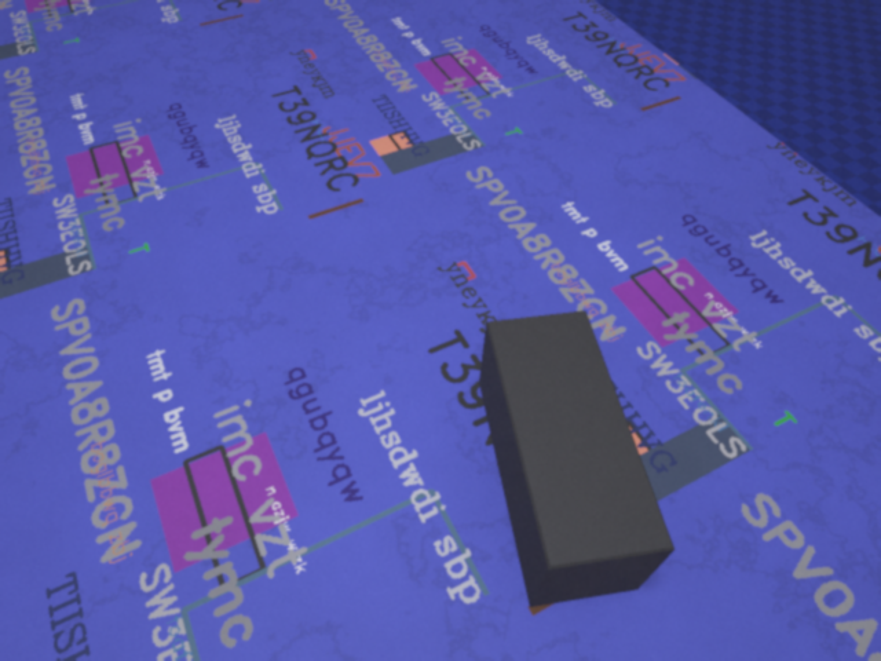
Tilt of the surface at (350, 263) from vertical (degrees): 90
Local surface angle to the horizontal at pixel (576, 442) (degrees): 0
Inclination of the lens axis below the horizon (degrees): 53
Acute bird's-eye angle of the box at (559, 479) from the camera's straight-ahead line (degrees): 10
